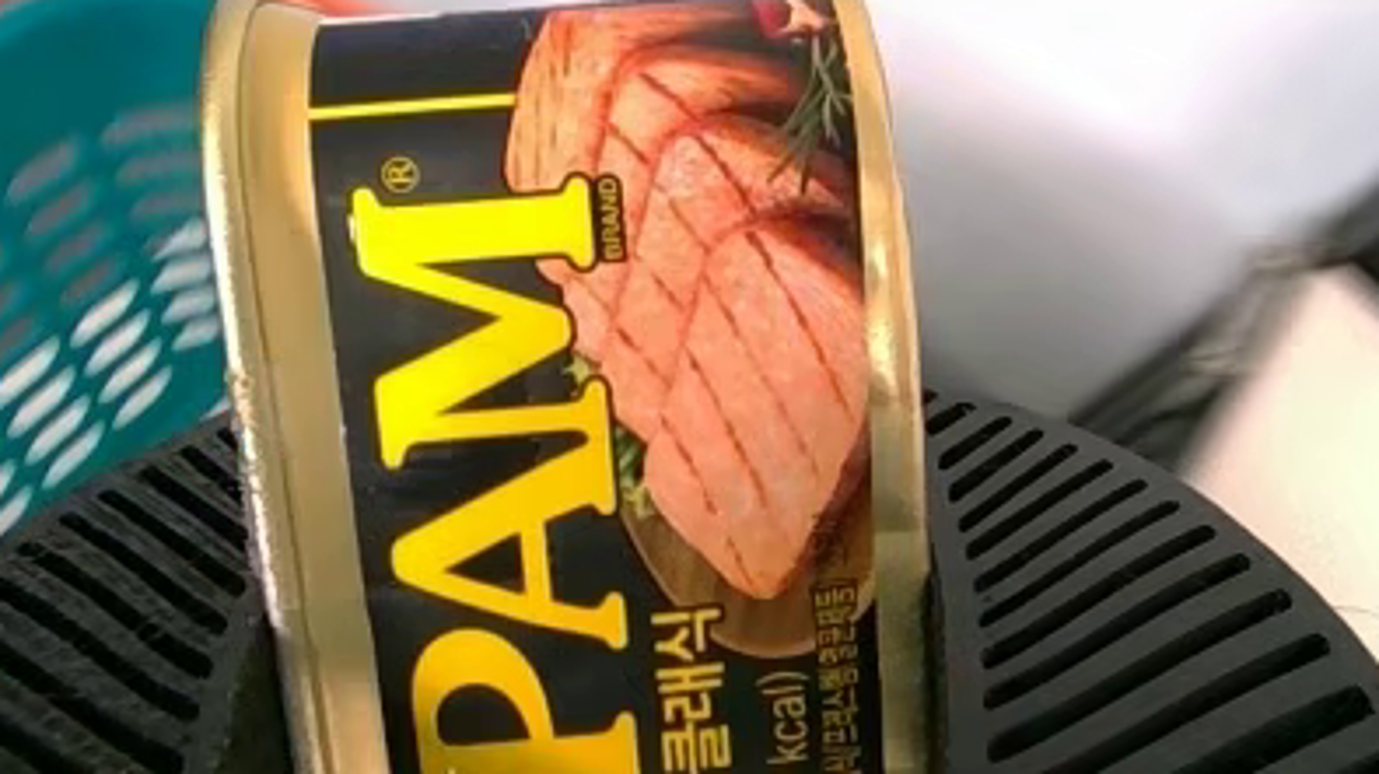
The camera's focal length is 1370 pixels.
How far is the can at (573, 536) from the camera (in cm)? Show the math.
Real size ≈ 4.6 cm
Endpoints: (264, 572), (921, 496)
Size in pixels = √((921 − 264)² + (572 − 496)²) = 661 px
Distance from the camera = focal length × real size / size in pixels = 1370 × 4.6 / 661 = 9.5 cm
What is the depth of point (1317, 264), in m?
0.38
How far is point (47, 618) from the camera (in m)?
0.10
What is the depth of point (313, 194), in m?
0.09
